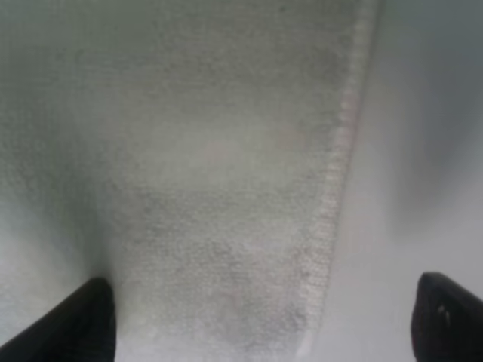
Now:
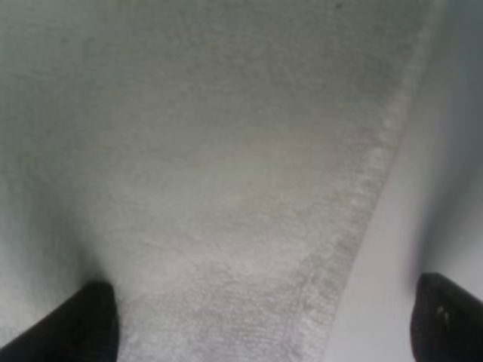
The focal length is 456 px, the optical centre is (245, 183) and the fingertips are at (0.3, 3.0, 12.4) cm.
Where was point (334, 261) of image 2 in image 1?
[321, 231]
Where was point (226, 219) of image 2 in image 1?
[218, 199]
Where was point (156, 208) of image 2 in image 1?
[157, 192]
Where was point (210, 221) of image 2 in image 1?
[205, 201]
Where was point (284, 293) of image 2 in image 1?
[283, 267]
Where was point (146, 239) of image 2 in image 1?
[151, 223]
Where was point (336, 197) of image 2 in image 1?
[312, 175]
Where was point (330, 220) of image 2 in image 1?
[310, 196]
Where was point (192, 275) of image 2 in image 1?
[197, 256]
